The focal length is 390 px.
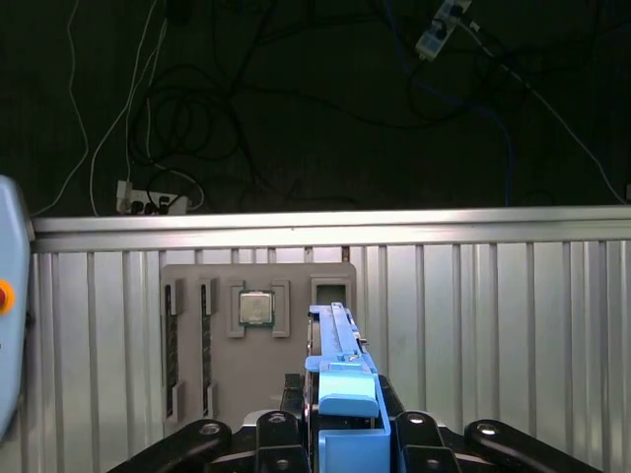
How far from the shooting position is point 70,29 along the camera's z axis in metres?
1.262

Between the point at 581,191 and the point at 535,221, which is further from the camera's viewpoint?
the point at 581,191

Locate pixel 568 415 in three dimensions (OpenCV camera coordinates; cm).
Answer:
(27.3, 18.8, 41.6)

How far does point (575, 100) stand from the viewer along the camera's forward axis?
1.240 m

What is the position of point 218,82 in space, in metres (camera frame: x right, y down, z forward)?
(-0.313, -0.514, 1.249)

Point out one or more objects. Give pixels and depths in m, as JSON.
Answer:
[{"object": "grey fixture tray", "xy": [256, 345], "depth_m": 0.410}, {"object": "square chip", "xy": [256, 308], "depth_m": 0.400}, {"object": "disk", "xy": [339, 379], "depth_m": 0.127}]

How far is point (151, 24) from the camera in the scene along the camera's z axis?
125.3 centimetres

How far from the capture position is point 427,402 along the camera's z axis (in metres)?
0.418

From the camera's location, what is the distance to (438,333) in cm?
41.8

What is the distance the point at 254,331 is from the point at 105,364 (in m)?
0.169

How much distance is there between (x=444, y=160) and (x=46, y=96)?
1.312 meters

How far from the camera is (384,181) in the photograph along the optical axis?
1.250 metres

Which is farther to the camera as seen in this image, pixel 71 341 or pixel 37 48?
pixel 37 48

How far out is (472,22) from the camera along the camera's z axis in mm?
1237

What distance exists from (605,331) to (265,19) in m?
1.250

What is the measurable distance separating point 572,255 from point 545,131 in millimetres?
1020

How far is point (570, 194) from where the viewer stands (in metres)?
1.251
